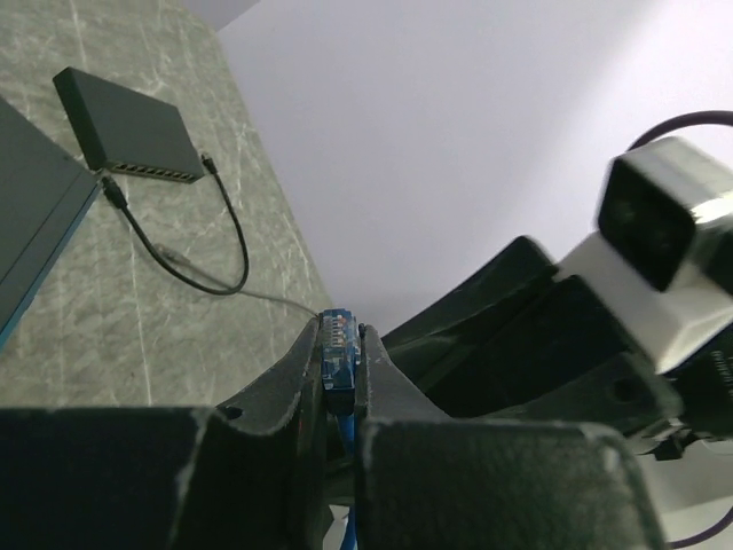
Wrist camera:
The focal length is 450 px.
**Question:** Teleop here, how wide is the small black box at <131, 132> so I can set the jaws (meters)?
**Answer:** Looks like 0.161 m.

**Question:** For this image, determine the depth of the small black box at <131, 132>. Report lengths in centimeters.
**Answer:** The camera is 48.0 cm from the small black box at <131, 132>.

